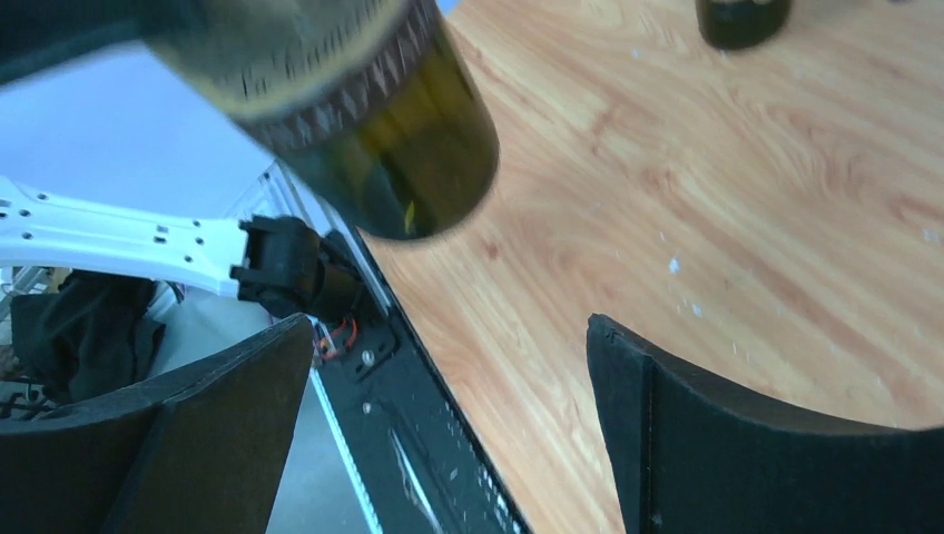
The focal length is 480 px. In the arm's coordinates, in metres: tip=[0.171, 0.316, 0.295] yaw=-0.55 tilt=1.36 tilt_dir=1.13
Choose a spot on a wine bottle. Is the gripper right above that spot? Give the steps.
Wine bottle: pixel (335, 77)
Spot straight below the gripper: (627, 433)
Error right in the picture: about 0.001 m
Error up in the picture: about 0.048 m
Picture right, in the arm's axes = (cos(yaw), sin(yaw)) = (cos(-0.55), sin(-0.55)) = (0.853, -0.523)
Picture up, in the arm's axes = (-sin(yaw), cos(yaw)) = (0.523, 0.853)
Move = error right * picture right + error up * picture up = 0.001 * (0.853, -0.523) + 0.048 * (0.523, 0.853) = (0.026, 0.040) m
Target = tip + move = (0.171, 0.316) + (0.026, 0.040) = (0.197, 0.356) m
Distance to move = sqrt(0.026^2 + 0.040^2) = 0.048 m
Lined up (within 0.02 m)? 0.048 >= 0.02, so no
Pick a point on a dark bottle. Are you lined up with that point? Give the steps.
Dark bottle: pixel (738, 22)
Spot straight below the gripper: (627, 433)
Error right in the picture: about 0.149 m
Error up in the picture: about 0.312 m
Picture right, in the arm's axes = (cos(yaw), sin(yaw)) = (cos(-0.55), sin(-0.55)) = (0.853, -0.523)
Picture up, in the arm's axes = (-sin(yaw), cos(yaw)) = (0.523, 0.853)
Move = error right * picture right + error up * picture up = 0.149 * (0.853, -0.523) + 0.312 * (0.523, 0.853) = (0.290, 0.188) m
Target = tip + move = (0.171, 0.316) + (0.290, 0.188) = (0.461, 0.504) m
Distance to move = sqrt(0.290^2 + 0.188^2) = 0.346 m
Lined up (within 0.02 m)? 0.346 >= 0.02, so no
